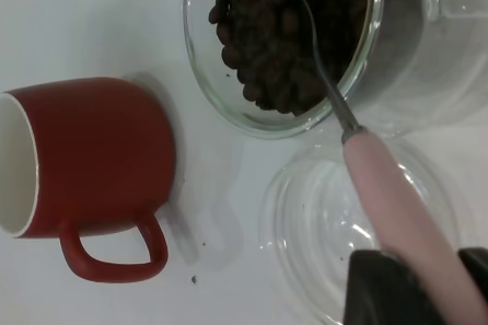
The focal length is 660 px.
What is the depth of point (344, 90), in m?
0.199
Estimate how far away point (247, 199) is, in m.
0.342
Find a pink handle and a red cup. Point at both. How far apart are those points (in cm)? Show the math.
Pink handle: pixel (407, 231), depth ≈ 12.3 cm
Red cup: pixel (79, 151), depth ≈ 34.4 cm
Difference in the image plane ≈ 8.7 cm
Depth difference = 34.4 - 12.3 = 22.1 cm
Distance = √(difference in the image plane² + depth difference²) = √(8.7² + 22.1²) = 23.8 cm
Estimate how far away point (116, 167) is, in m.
0.357
